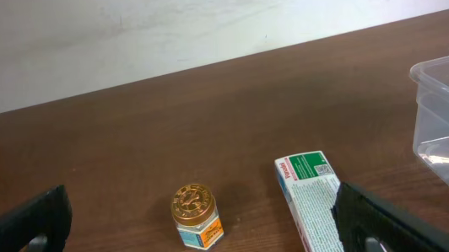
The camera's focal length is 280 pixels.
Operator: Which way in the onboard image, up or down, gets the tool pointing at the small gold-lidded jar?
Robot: Down
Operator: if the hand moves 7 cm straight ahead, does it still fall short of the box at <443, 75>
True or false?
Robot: True
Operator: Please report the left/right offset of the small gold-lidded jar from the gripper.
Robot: Left 0.9 cm
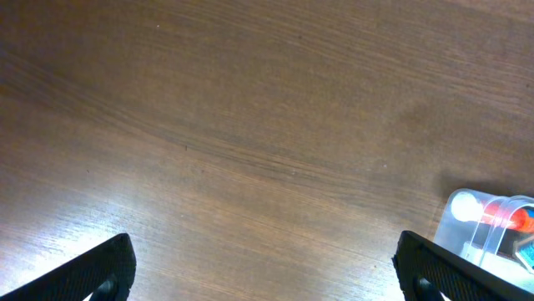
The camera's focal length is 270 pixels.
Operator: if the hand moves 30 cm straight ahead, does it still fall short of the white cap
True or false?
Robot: False
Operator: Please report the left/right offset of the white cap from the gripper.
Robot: Right 23.2 cm
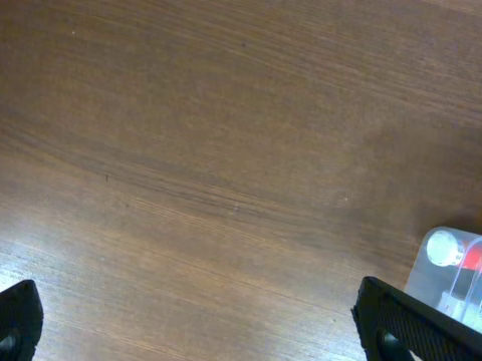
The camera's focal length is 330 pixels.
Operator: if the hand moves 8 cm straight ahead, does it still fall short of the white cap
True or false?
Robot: True
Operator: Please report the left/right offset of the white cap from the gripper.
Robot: Right 23.5 cm
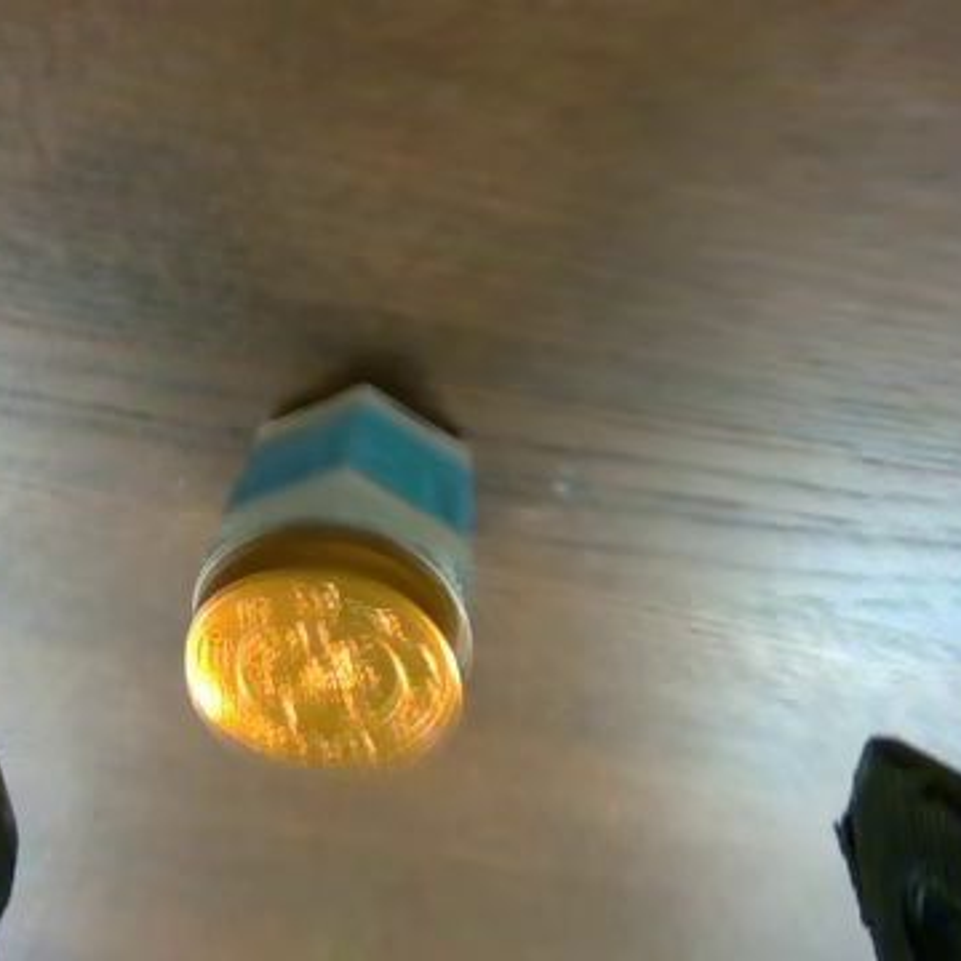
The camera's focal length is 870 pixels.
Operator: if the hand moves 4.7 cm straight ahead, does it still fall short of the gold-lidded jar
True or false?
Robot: False
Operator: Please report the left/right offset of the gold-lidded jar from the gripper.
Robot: Left 1.3 cm
